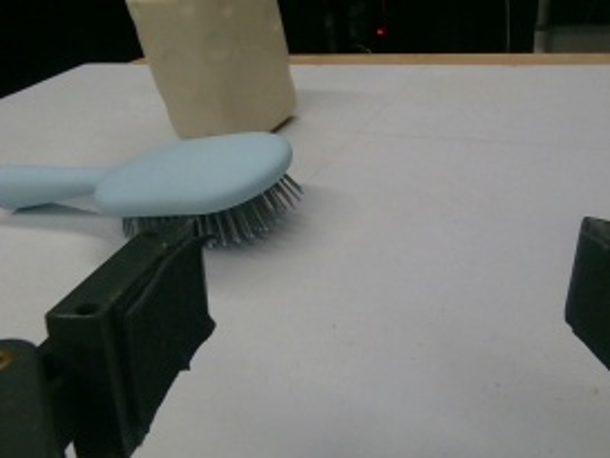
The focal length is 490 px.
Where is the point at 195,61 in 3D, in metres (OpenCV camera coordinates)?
(-0.070, -0.109, 0.323)

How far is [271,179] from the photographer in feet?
0.766

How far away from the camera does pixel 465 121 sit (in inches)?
12.89

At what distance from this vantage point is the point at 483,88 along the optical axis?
1.224 ft

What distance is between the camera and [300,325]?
0.201m

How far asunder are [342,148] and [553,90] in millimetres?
165

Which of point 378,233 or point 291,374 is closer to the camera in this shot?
point 291,374

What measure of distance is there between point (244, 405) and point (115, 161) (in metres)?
0.275

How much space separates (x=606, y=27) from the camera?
1.406 metres

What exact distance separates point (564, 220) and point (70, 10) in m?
1.181

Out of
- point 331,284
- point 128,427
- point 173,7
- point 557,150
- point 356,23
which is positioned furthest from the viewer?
point 356,23

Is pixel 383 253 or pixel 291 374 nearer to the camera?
pixel 291 374

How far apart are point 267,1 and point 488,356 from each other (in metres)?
0.278

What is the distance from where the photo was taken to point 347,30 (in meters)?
1.844

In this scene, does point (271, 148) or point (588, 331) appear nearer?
point (588, 331)

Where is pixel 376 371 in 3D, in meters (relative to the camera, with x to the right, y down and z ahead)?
(0.026, 0.051, 0.172)

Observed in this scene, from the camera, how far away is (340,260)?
0.230 meters

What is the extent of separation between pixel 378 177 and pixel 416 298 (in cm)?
10.7

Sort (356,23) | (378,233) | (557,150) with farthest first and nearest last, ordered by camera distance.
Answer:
(356,23) > (557,150) > (378,233)

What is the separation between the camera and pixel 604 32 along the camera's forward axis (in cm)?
141.2

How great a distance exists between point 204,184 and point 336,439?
131 mm

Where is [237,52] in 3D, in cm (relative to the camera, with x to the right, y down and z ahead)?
(-4.3, -11.6, 32.4)

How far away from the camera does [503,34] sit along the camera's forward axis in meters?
1.494
